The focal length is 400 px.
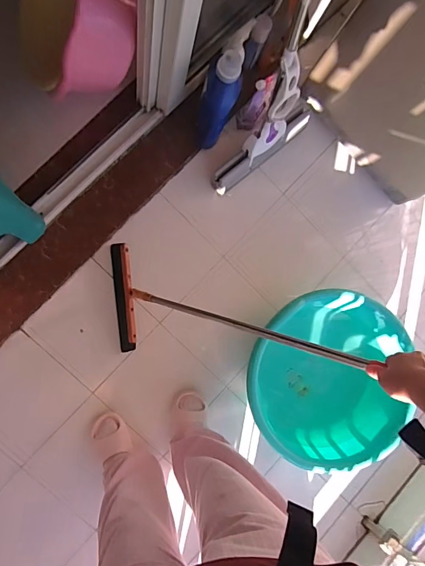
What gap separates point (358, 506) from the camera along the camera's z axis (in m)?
1.33

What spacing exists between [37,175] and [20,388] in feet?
2.12

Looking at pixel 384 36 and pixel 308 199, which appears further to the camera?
pixel 308 199

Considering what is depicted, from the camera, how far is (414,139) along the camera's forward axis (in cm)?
118.7

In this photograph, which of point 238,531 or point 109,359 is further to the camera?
point 109,359

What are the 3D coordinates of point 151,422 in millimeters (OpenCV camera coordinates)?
(-198, 452, 1236)

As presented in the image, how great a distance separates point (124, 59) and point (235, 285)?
0.70 metres

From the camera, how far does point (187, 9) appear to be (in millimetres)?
895

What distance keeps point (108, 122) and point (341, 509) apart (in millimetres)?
1468

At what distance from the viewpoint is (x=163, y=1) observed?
892 mm

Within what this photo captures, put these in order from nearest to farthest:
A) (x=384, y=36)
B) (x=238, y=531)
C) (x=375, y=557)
(x=238, y=531) → (x=384, y=36) → (x=375, y=557)

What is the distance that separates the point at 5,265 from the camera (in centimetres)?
117.8

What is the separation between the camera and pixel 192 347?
1268mm

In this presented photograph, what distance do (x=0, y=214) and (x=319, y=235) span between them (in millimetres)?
985

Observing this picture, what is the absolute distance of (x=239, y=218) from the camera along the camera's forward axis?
135.6cm

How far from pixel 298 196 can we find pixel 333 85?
0.34 meters

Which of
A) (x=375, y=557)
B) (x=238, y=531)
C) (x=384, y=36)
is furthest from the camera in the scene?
(x=375, y=557)

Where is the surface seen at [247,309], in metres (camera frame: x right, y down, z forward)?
(0.114, 0.095, 1.340)

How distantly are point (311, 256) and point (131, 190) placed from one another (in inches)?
25.20

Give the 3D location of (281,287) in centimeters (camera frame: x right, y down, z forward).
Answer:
(23.6, 2.1, 138.5)

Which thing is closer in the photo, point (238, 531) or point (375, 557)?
point (238, 531)

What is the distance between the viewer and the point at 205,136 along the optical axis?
1.24 m

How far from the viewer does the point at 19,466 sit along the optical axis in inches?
45.00
